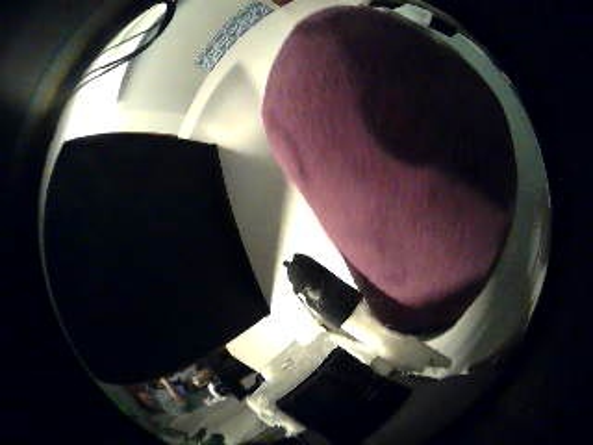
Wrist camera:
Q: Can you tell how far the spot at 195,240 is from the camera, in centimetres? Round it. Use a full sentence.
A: The camera sees the spot at 195,240 at a depth of 12 cm.
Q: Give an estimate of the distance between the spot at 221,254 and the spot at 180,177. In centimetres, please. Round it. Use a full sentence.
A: The segment joining the spot at 221,254 and the spot at 180,177 has a length of 10 cm.
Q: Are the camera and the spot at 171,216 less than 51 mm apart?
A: No
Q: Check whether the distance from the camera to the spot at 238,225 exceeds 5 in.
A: Yes
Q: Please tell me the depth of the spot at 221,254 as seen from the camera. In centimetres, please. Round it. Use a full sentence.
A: From the viewpoint of this photo, the spot at 221,254 is 14 cm away.
